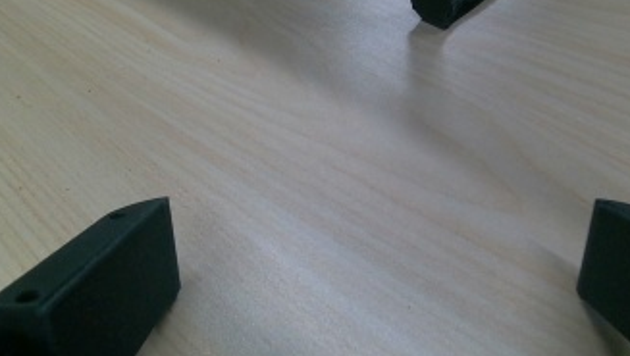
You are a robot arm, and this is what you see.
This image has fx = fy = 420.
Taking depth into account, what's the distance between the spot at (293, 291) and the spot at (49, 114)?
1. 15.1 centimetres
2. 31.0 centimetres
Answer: 1.
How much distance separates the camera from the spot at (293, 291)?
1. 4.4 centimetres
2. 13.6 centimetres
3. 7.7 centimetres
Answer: 2.
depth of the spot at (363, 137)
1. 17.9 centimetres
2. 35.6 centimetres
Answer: 1.
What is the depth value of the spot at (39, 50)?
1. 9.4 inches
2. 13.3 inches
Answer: 1.
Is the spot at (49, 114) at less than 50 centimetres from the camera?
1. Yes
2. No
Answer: 1.
